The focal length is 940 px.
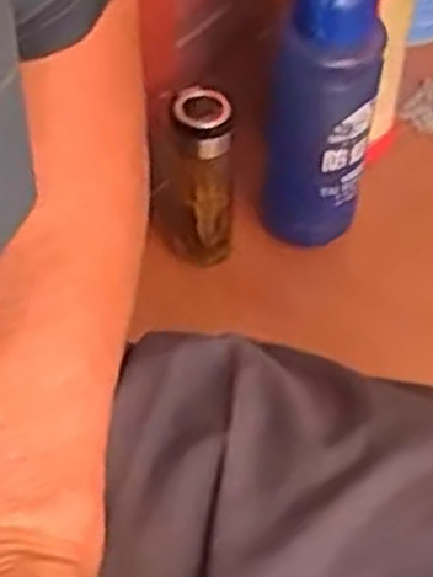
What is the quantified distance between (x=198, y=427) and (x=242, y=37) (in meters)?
0.843

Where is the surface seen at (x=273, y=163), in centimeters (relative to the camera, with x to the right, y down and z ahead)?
(6.0, -13.0, 99.7)

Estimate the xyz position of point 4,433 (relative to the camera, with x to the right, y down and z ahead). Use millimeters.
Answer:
(-70, 48, 313)

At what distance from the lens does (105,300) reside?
351mm

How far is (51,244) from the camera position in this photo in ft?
1.132

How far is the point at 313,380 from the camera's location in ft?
1.305

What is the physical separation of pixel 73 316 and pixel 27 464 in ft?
0.189

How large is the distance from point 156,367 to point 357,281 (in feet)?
2.414

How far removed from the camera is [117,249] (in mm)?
363

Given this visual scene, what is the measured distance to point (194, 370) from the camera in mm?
401

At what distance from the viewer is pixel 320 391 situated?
393 mm

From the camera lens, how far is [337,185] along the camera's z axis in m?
0.944

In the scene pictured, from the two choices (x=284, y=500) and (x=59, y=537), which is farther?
(x=284, y=500)

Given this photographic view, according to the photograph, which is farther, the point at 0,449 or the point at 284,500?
the point at 284,500

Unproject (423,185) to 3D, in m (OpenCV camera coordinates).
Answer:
(0.244, -0.121, 1.108)

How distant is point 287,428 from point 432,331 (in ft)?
2.347

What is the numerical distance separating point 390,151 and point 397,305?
0.615 feet

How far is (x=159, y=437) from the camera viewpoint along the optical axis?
0.387 metres

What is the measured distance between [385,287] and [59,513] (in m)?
0.837

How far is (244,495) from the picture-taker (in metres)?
0.371
